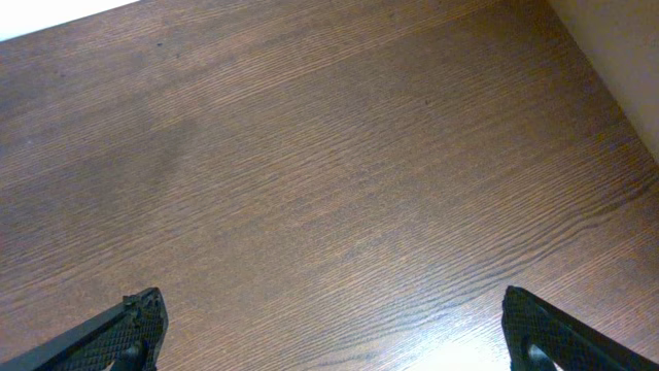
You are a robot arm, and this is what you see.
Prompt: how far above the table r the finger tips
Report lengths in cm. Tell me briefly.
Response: The tips are 21.5 centimetres up.

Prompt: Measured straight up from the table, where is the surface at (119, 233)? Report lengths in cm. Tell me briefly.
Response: Its height is 0.0 centimetres.

